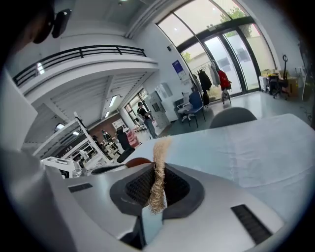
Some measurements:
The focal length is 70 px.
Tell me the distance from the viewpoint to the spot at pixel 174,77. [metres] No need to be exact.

It's 2.69 m away.

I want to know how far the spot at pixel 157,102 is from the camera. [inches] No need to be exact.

It's roughly 126 in from the lens.

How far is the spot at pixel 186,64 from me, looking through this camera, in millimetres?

That's 2266 mm.

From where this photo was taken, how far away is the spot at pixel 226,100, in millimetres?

Depth: 2085 mm.

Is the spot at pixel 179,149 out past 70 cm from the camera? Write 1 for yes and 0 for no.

0

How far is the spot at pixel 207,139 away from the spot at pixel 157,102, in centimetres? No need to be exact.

approx 310 cm

